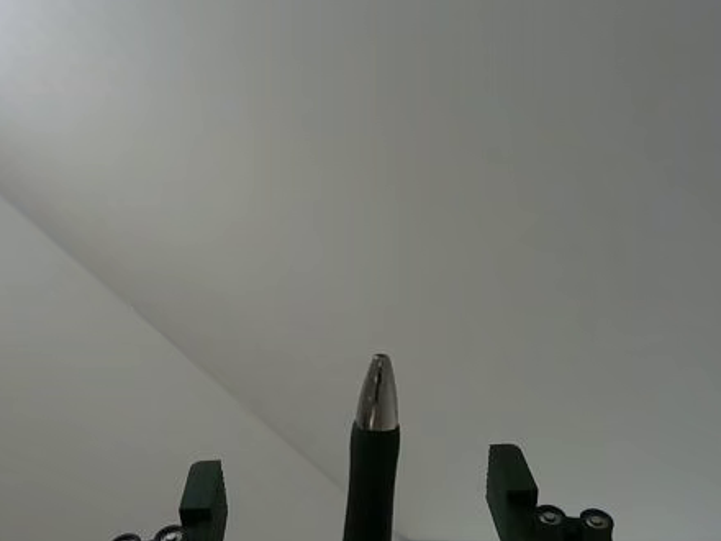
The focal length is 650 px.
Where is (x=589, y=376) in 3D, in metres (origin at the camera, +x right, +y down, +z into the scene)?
(0.146, 0.068, 0.416)

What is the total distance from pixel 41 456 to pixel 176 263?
1.040 ft

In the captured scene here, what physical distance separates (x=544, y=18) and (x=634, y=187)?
3.44 inches

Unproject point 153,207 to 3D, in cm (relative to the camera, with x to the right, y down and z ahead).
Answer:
(-19.8, -6.0, 60.9)

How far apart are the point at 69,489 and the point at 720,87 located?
0.783m

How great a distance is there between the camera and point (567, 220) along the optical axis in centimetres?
33.1

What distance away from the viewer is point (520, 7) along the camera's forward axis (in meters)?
0.262

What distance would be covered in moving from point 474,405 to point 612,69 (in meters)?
0.331

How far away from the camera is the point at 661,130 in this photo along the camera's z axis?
0.876ft

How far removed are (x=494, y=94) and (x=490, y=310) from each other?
16.6cm

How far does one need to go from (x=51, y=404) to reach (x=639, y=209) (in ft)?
2.392

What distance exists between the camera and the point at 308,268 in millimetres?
524

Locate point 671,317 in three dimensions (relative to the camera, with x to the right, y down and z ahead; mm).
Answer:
(161, 24, 339)

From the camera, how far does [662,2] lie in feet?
0.759

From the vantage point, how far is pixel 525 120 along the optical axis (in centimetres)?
30.2

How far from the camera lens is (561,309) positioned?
15.12 inches

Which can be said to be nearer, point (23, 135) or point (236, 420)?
point (23, 135)

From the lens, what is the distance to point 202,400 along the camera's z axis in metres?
0.853

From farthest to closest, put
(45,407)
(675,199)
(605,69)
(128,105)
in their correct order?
(45,407) > (128,105) > (675,199) > (605,69)

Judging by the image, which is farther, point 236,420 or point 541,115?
point 236,420

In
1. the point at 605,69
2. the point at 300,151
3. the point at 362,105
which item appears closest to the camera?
the point at 605,69

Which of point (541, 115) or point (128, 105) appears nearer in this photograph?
point (541, 115)

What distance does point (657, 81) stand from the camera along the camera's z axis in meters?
0.253
